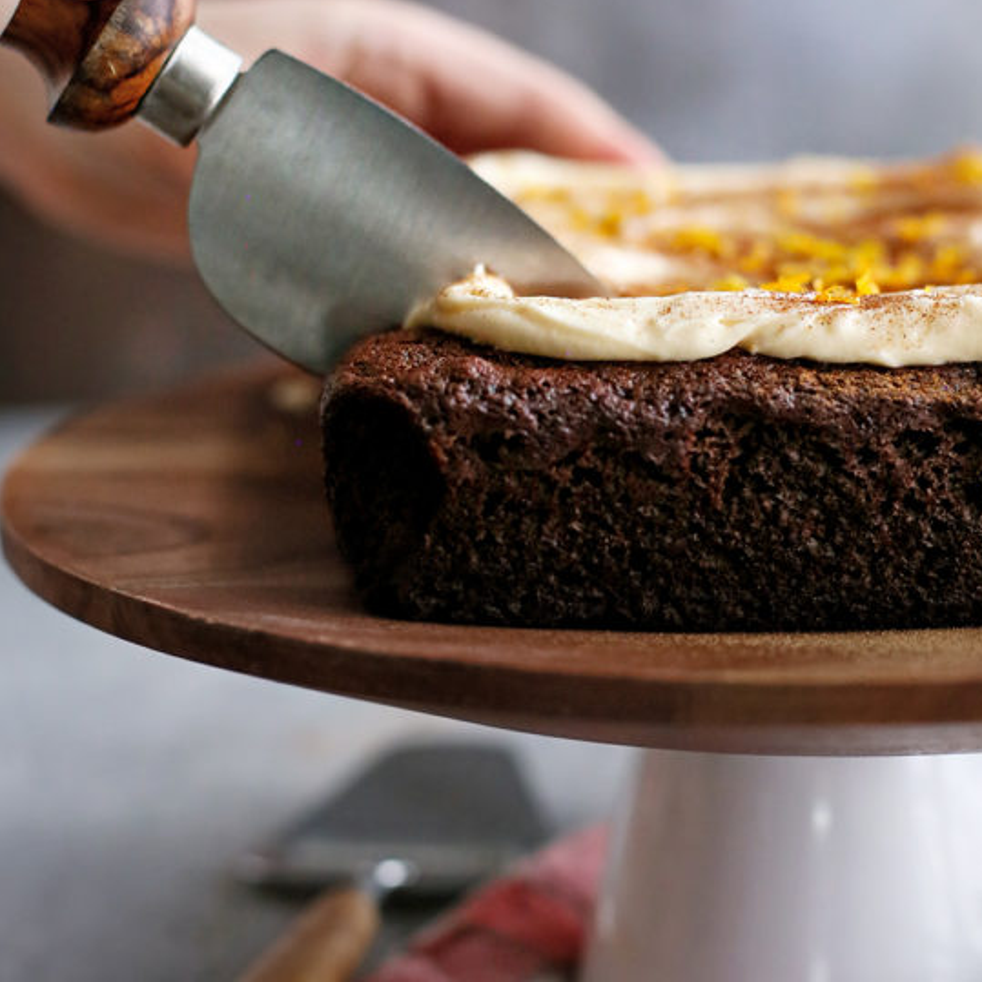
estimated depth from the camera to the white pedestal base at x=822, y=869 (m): 0.49
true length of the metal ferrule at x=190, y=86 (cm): 2
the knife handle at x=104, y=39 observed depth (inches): 17
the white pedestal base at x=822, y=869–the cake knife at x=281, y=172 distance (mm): 192
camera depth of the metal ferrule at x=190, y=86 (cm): 45
